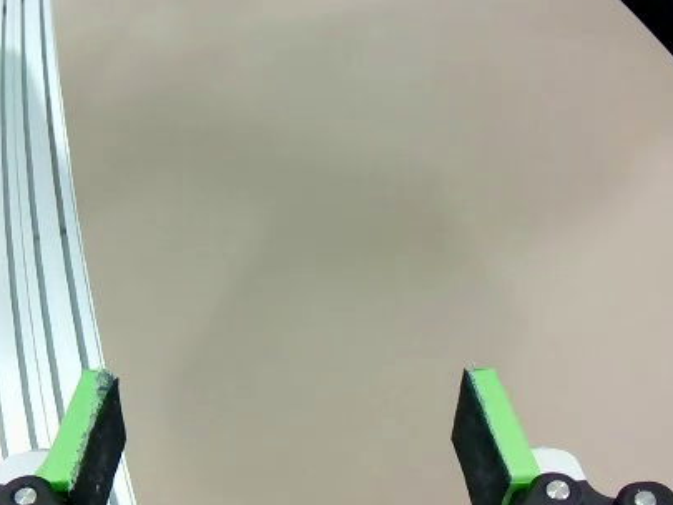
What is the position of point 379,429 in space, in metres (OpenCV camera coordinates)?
(0.027, 0.106, 0.350)

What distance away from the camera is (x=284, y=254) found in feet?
1.327

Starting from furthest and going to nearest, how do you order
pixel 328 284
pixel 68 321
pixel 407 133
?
pixel 68 321 > pixel 407 133 > pixel 328 284

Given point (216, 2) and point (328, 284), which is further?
point (216, 2)

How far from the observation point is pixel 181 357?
0.363 m

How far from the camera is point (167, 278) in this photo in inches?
15.35

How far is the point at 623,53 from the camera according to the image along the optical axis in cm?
54.6

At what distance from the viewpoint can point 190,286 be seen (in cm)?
38.8

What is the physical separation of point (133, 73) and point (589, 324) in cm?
41.7

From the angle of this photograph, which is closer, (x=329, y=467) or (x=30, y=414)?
(x=329, y=467)

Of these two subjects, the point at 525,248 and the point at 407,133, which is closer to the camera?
the point at 525,248

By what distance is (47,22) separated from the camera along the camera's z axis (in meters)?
0.742

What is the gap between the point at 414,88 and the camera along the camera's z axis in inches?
19.40

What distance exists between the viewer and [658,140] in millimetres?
487

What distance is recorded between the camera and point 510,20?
0.554 metres

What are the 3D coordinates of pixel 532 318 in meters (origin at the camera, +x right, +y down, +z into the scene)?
(0.134, 0.044, 0.393)

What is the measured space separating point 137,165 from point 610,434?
38.9cm

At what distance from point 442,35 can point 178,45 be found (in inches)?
9.59

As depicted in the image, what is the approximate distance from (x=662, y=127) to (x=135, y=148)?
465 mm

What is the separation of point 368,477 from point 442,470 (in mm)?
45

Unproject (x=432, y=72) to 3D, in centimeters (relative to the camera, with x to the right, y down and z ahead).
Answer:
(8.6, -15.6, 50.4)

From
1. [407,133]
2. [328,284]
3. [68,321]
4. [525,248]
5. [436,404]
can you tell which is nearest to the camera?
[436,404]

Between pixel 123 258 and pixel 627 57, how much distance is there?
1.674 feet
